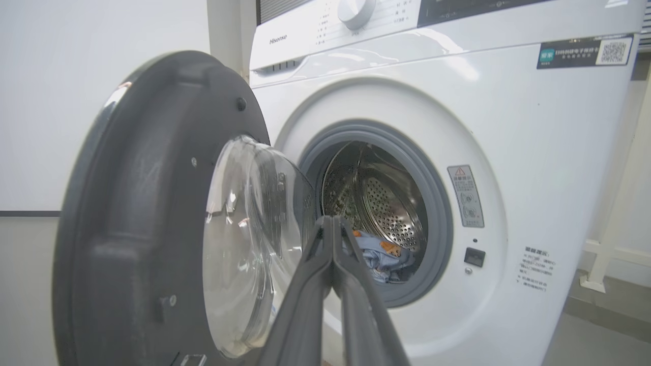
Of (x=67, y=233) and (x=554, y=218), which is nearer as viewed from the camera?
(x=67, y=233)

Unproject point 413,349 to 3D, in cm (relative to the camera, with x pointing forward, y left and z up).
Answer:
(41.1, -15.1, -24.7)

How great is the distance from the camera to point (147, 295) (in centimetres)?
14.7

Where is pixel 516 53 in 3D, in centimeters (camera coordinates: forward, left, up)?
(24.9, -20.1, 15.4)

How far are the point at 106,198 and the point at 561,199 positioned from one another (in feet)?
1.271

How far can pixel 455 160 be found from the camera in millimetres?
326

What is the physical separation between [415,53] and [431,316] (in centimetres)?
38.5

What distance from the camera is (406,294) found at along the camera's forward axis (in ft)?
1.356

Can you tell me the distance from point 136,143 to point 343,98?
0.331 meters

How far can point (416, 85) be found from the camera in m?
0.322

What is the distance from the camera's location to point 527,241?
273mm

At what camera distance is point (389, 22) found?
1.105 feet

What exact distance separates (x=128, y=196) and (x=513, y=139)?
35.2cm

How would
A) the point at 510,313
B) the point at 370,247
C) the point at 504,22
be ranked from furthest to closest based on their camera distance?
the point at 370,247, the point at 510,313, the point at 504,22

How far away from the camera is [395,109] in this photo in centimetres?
36.5

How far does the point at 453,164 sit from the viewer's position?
1.080 feet

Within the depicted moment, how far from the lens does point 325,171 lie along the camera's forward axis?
0.587 m

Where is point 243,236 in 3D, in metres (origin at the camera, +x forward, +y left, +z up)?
(0.255, 0.081, -0.035)

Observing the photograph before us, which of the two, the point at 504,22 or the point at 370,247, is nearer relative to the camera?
the point at 504,22

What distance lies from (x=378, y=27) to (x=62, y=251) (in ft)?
1.353

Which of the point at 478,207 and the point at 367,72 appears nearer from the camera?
the point at 478,207

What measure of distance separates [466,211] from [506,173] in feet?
0.233

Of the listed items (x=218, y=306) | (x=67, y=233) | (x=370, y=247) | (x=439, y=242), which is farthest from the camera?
(x=370, y=247)
